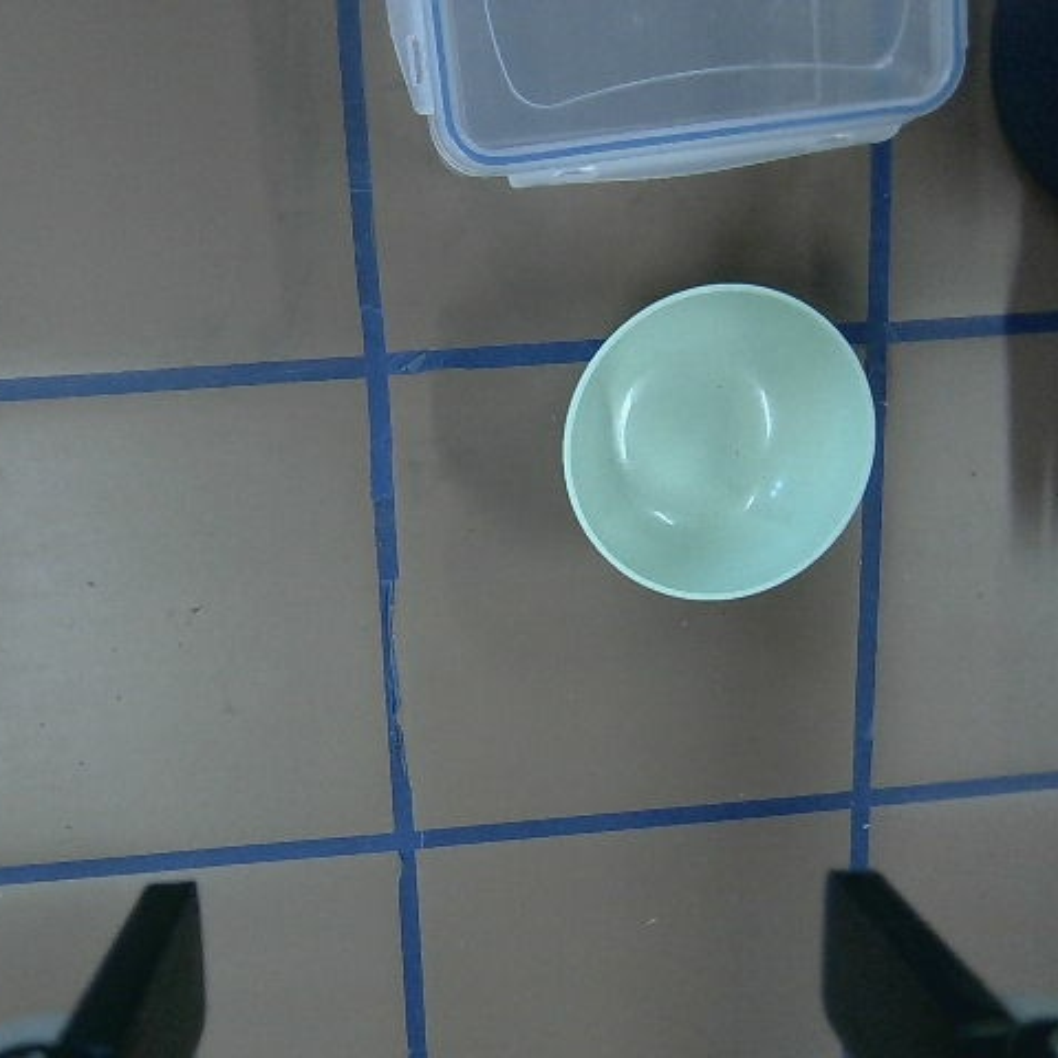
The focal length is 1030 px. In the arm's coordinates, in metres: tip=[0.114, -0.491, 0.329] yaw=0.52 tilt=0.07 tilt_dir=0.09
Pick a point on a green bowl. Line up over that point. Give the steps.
Green bowl: at (721, 417)
Spot straight below the gripper: (411, 552)
Offset right in the picture: about 0.149 m
Offset up in the picture: about 0.061 m
Picture right, in the arm's axes = (cos(yaw), sin(yaw)) = (cos(0.52), sin(0.52)) = (0.868, 0.497)
Picture up, in the arm's axes = (-sin(yaw), cos(yaw)) = (-0.497, 0.868)
Move = offset right * picture right + offset up * picture up = 0.149 * (0.868, 0.497) + 0.061 * (-0.497, 0.868) = (0.099, 0.127) m
Target = tip + move = (0.114, -0.491) + (0.099, 0.127) = (0.213, -0.364) m
Length of the move = sqrt(0.099^2 + 0.127^2) = 0.161 m
Lined up to begin with (within 0.02 m)? 0.161 >= 0.02, so no
